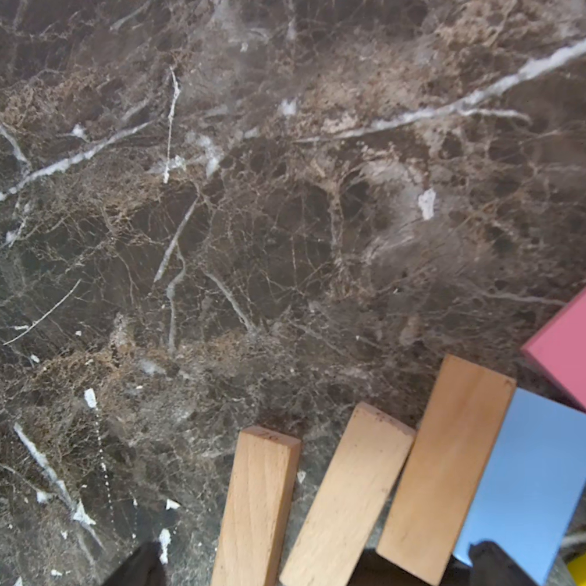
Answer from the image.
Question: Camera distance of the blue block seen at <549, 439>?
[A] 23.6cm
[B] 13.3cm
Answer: B

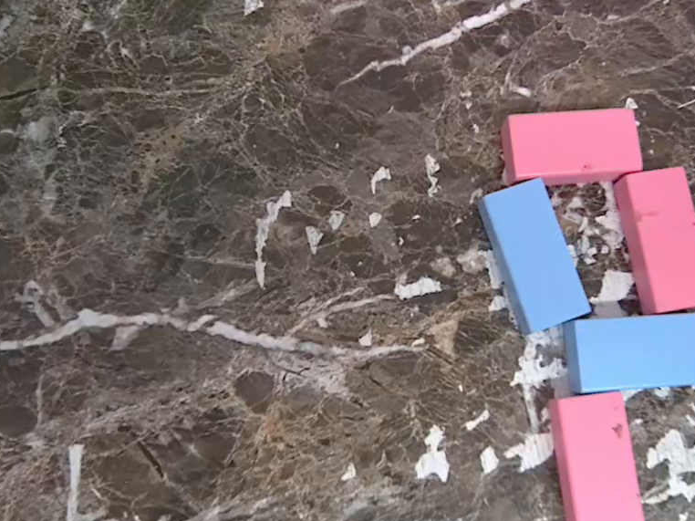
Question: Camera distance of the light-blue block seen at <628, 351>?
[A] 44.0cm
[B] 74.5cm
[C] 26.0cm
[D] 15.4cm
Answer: C

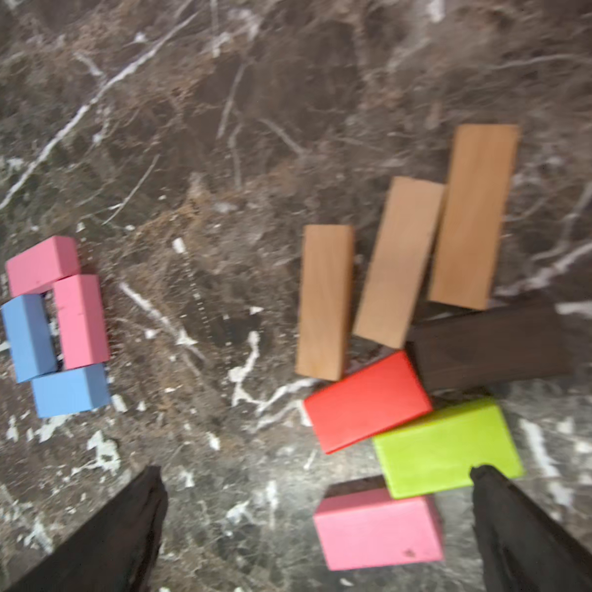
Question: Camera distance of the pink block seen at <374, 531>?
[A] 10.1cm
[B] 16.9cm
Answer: B

